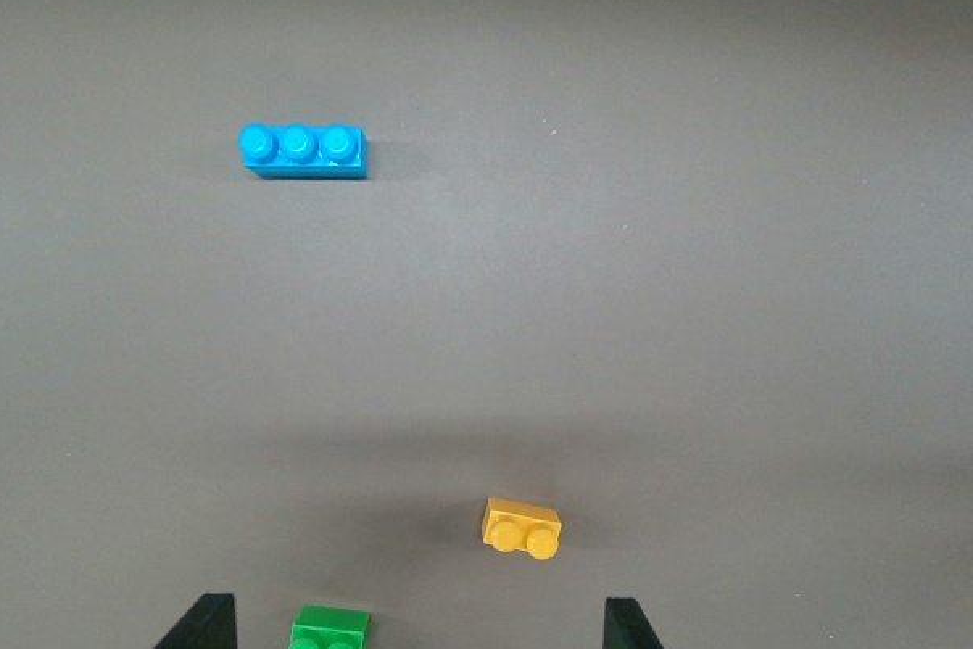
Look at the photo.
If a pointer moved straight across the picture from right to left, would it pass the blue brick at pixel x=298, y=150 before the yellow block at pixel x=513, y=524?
No.
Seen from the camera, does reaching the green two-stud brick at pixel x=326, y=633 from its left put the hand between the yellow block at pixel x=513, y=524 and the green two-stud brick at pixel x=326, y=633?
No.
